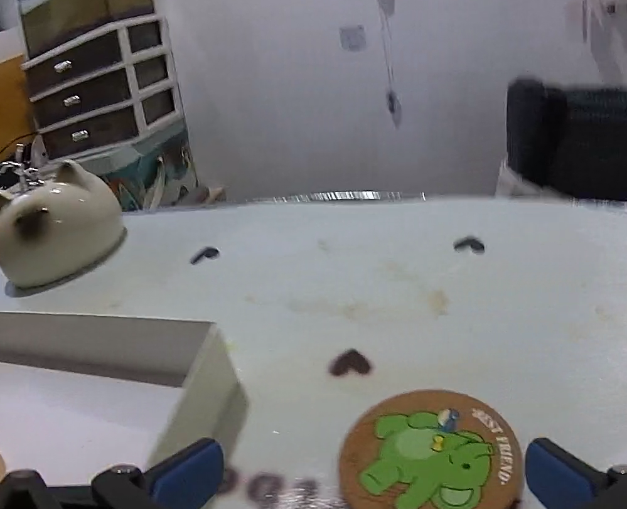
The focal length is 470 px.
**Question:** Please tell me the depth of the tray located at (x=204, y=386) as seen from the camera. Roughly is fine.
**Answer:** I'd say 0.26 m.

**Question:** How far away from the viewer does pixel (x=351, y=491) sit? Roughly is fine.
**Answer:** Its depth is about 0.21 m.

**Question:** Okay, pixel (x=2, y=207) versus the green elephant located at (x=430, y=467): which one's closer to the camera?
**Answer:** The nearer one is the green elephant located at (x=430, y=467).

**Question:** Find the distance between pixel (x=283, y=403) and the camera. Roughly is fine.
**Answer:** I'd say 0.29 m.

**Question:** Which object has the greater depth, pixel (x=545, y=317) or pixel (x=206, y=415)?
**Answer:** Pixel (x=545, y=317) is the more distant one.

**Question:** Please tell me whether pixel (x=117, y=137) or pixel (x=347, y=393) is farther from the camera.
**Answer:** Farther: pixel (x=117, y=137)

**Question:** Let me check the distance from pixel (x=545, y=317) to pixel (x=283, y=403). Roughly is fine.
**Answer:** It's about 0.19 m.

